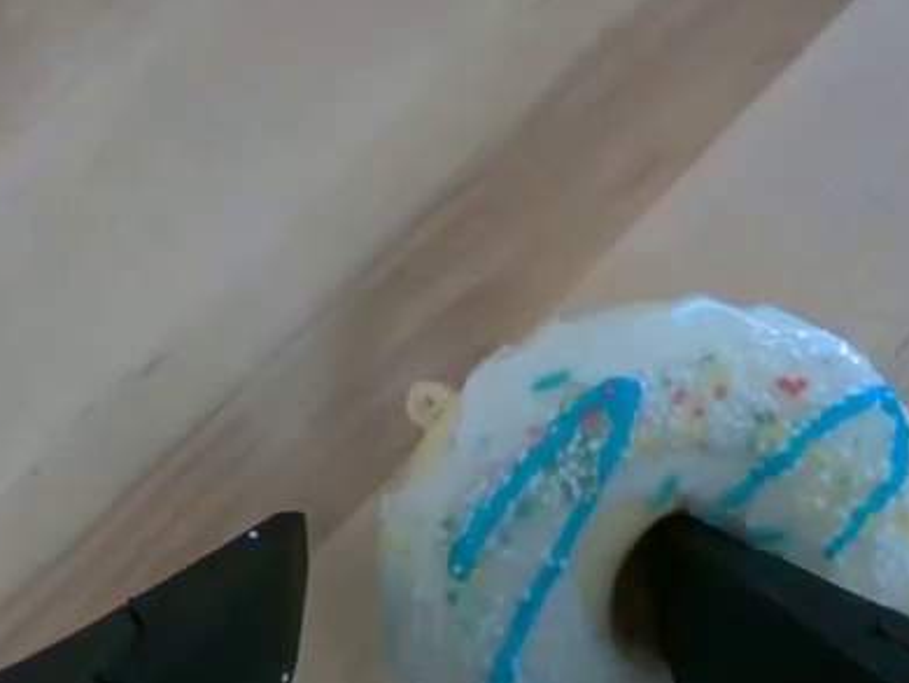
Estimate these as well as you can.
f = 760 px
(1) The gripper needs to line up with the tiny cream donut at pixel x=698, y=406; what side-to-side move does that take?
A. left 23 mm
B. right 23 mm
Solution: B.
